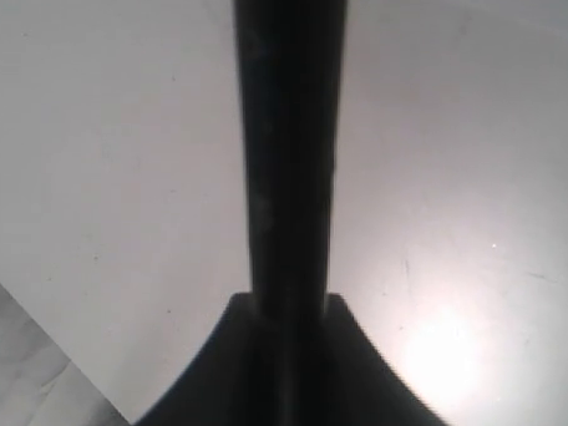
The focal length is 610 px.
Between the spot at (389,310) and the spot at (155,349), the one more in the foreground is the spot at (389,310).
Along the camera's viewing axis, the spot at (222,0) is 5.2 inches out.
Of the spot at (122,155) and the spot at (104,414), nearest the camera position is the spot at (122,155).
Relative to the camera, the spot at (386,288) sits at a depth of 7.7 inches.
The range from the camera to the spot at (163,376) is 18.3 inches.
The direct distance between the spot at (163,376) and the spot at (122,155) works out to 11.5 inches.
